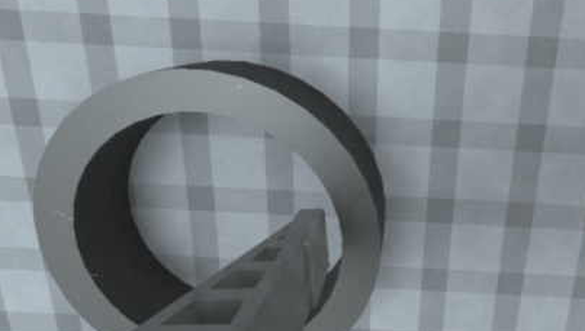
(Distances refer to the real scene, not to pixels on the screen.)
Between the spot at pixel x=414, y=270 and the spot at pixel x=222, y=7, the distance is 10.5 centimetres.
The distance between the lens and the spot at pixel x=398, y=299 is 14.9 centimetres.
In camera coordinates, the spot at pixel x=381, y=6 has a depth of 11.8 centimetres.
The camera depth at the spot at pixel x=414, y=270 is 14.4 centimetres.
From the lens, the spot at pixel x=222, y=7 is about 13.2 centimetres away.
